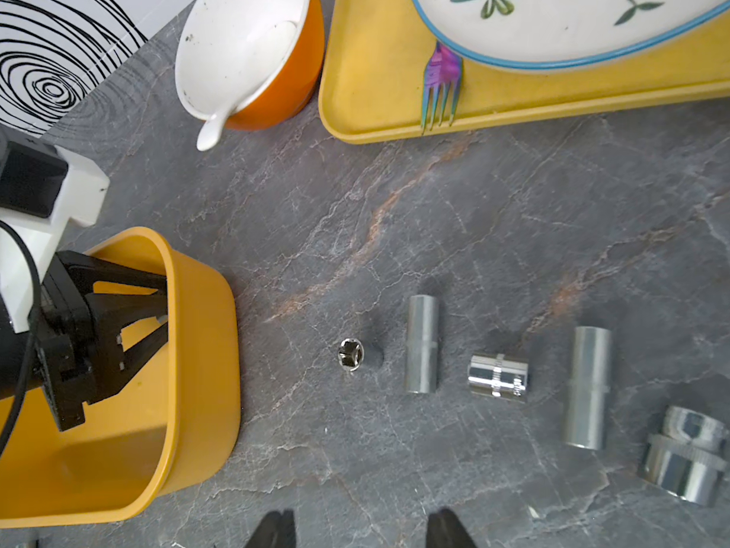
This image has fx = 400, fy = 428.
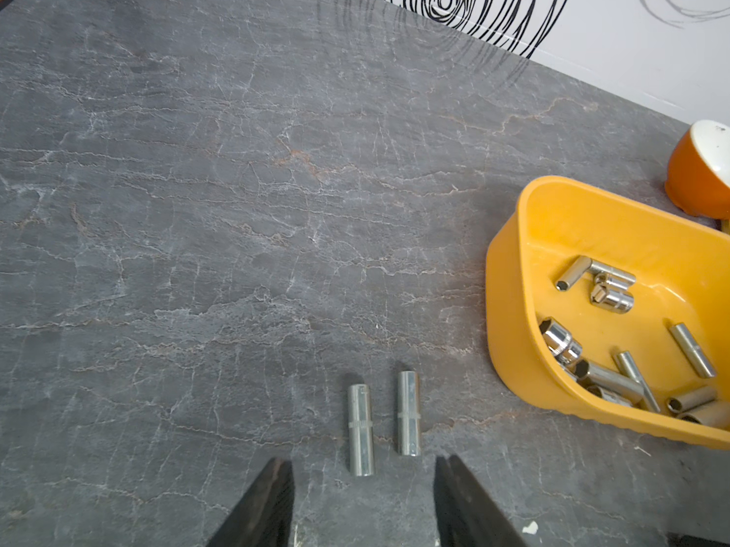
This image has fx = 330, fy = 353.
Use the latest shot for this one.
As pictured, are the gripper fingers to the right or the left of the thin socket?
left
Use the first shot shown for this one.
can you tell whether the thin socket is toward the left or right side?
right
